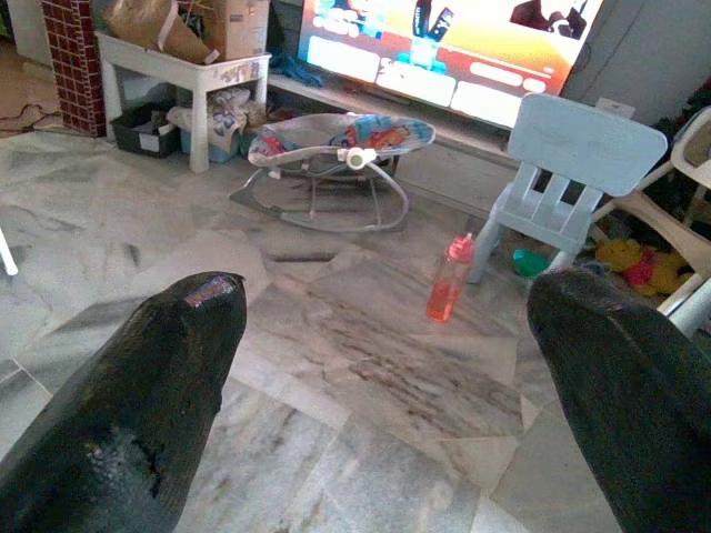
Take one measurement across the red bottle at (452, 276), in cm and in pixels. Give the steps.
Physical size ≈ 7.5 cm
Edges: (437, 272), (463, 280)
Size in pixels = √((463 − 437)² + (280 − 272)²) = 27 px
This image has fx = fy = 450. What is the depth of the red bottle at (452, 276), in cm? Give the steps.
Depth = focal length × physical size ÷ size in pixels = 450 × 7.5 ÷ 27 = 125.0 cm
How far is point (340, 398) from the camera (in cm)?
102.5
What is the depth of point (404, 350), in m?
1.189
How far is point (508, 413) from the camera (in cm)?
108.3
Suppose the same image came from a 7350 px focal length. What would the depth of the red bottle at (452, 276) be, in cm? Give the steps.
Depth = focal length × physical size ÷ size in pixels = 7350 × 7.5 ÷ 27 = 2041.7 cm
